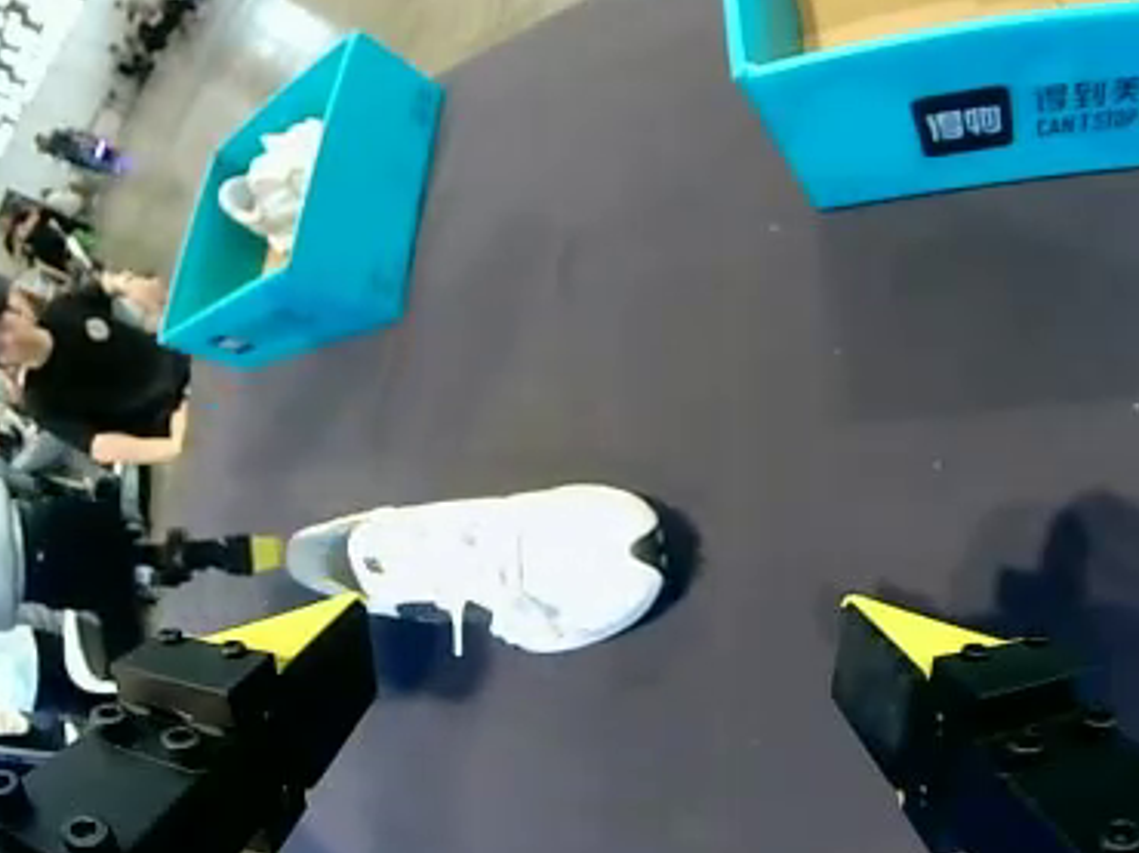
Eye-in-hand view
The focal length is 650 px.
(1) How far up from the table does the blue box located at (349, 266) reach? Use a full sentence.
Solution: The blue box located at (349, 266) rises 13.9 centimetres from the table.
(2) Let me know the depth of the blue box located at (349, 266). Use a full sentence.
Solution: The distance from the camera to the blue box located at (349, 266) is 56.9 centimetres.
